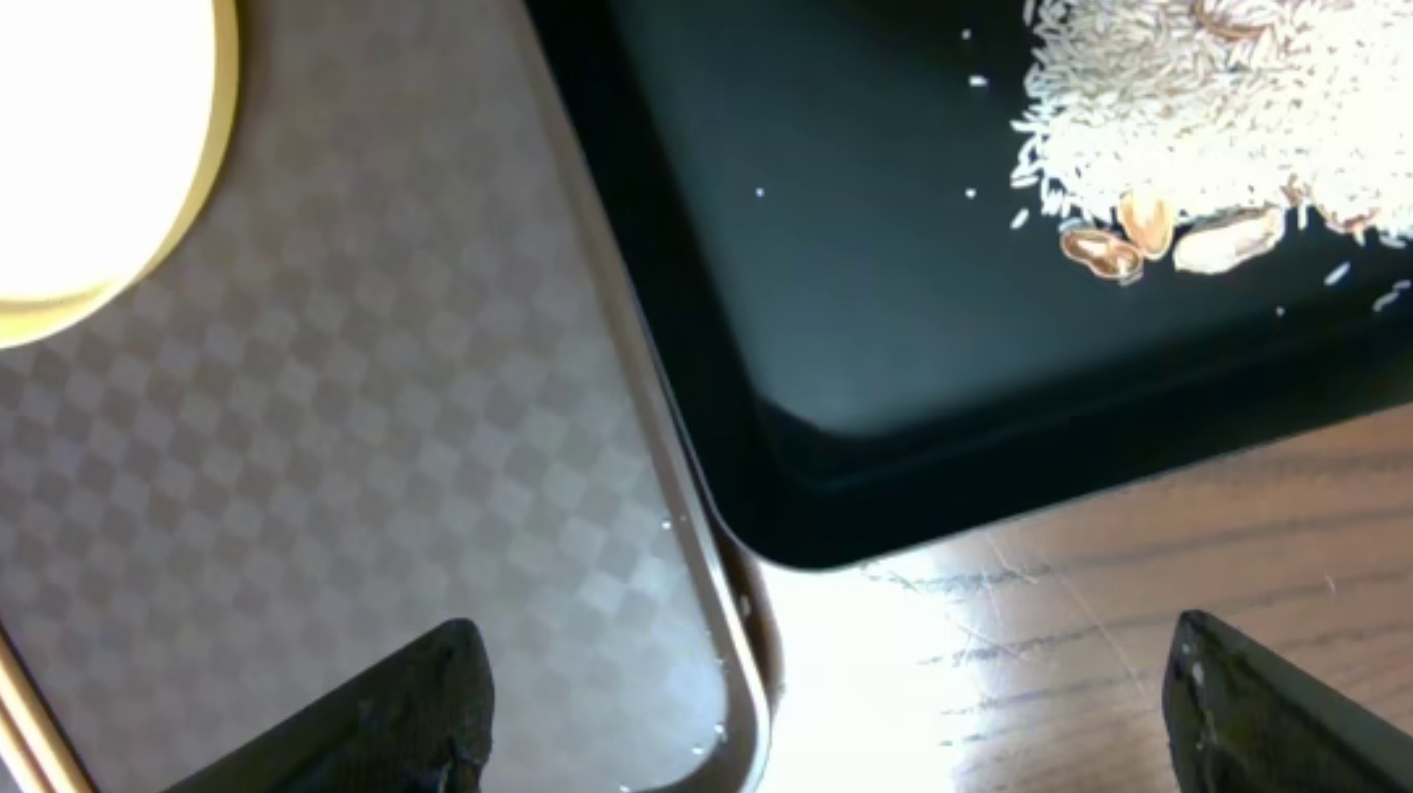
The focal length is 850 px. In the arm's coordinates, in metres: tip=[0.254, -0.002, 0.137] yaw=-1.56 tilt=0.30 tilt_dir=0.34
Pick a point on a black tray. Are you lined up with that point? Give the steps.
Black tray: pixel (927, 386)
Where the gripper would land: (865, 430)
Error right in the picture ≈ 0.017 m
Error up in the picture ≈ 0.013 m
Picture right, in the arm's axes = (cos(yaw), sin(yaw)) = (cos(-1.56), sin(-1.56)) = (0.011, -1.000)
Picture up, in the arm's axes = (-sin(yaw), cos(yaw)) = (1.000, 0.011)
Move = error right × picture right + error up × picture up = 0.017 × (0.011, -1.000) + 0.013 × (1.000, 0.011) = (0.013, -0.017) m
New position = tip + move = (0.254, -0.002) + (0.013, -0.017) = (0.267, -0.019) m
Distance to move = √(0.013² + (-0.017)²) = 0.021 m
Lined up (within 0.02 m)? 0.021 ≥ 0.02, so no
